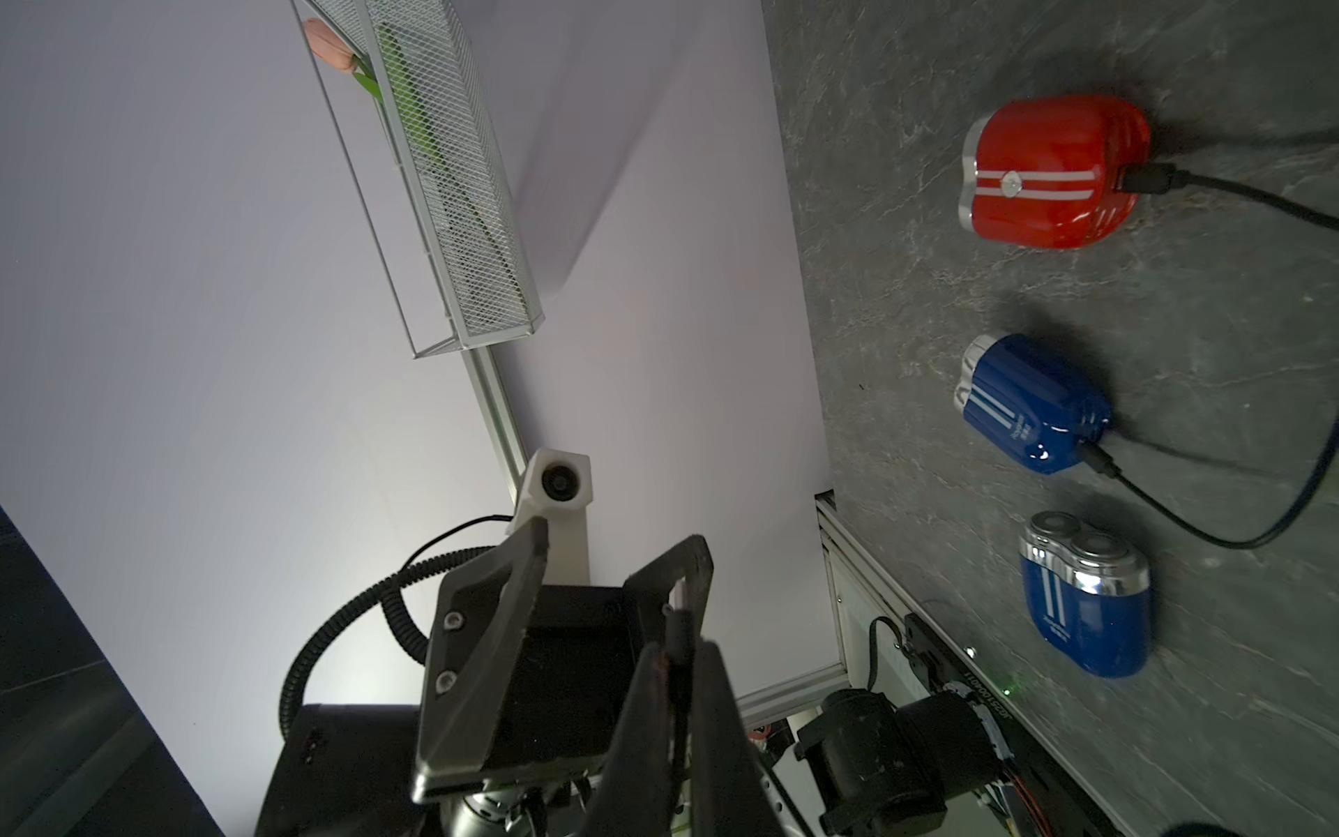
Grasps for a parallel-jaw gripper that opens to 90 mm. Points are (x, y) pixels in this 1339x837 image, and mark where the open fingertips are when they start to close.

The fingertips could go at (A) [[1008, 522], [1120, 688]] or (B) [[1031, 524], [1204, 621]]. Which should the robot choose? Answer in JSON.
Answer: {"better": "B", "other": "slips"}

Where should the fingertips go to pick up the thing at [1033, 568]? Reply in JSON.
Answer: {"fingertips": [[1041, 498], [1175, 681]]}

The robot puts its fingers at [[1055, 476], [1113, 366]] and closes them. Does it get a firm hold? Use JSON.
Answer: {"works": true}

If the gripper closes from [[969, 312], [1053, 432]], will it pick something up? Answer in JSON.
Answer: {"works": false, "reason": "finger_hits_object"}

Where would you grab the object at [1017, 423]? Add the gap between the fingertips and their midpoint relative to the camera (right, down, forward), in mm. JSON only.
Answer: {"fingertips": [[1043, 481], [1128, 359]], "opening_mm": 85, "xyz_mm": [201, 10, 231]}

